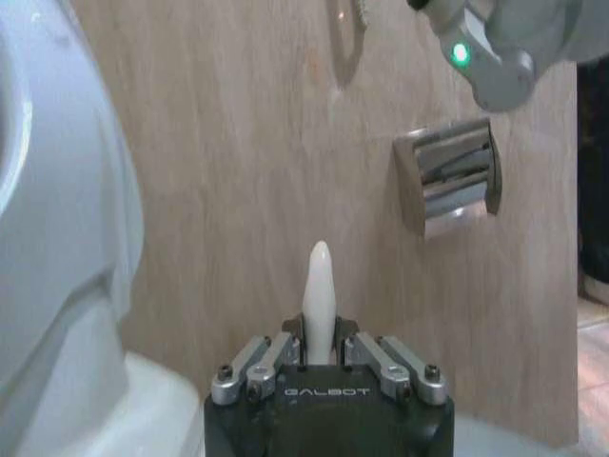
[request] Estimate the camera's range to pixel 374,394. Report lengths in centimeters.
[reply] 12.6
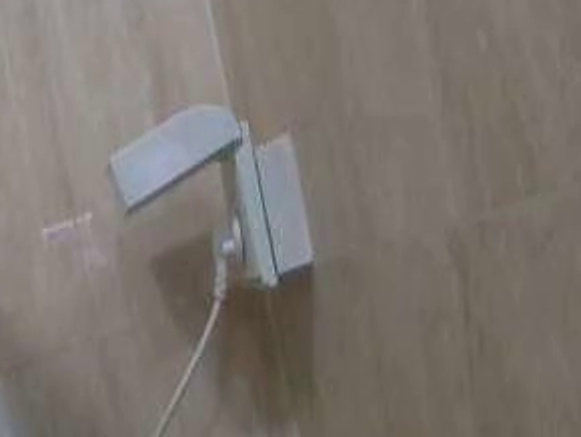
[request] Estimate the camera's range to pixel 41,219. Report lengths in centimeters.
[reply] 62.7
